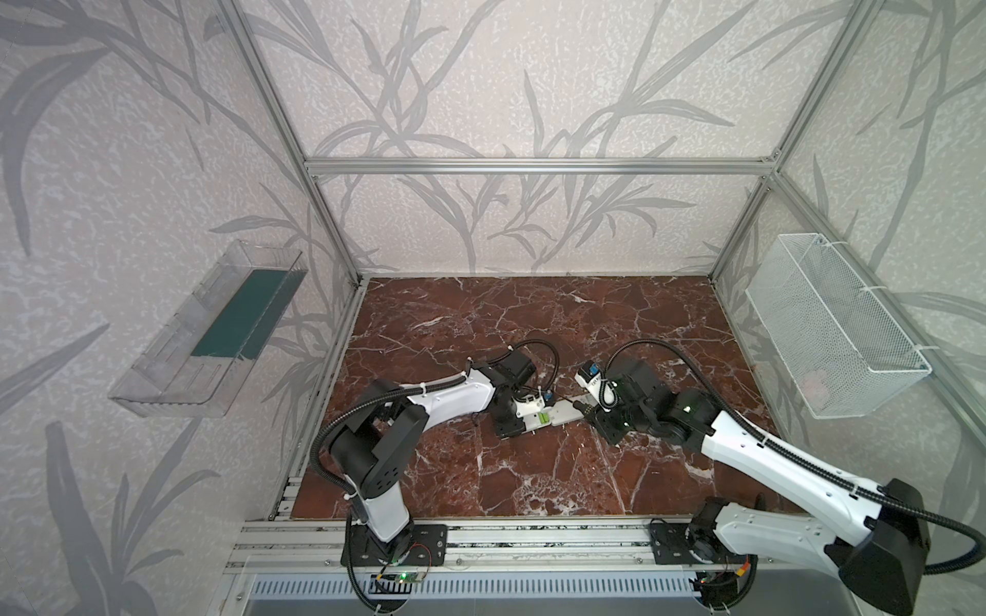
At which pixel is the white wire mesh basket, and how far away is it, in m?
(841, 349), 0.651 m
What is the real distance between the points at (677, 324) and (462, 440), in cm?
70.4
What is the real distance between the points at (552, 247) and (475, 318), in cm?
33.9
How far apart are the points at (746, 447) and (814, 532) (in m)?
0.158
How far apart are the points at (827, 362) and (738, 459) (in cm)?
48.2
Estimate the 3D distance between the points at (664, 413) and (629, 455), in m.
0.378
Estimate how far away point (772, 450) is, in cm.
47.5
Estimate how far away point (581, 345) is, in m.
1.076
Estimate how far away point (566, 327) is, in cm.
112.1
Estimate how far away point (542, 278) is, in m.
1.254
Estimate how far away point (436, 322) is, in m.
1.132
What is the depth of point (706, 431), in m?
0.515
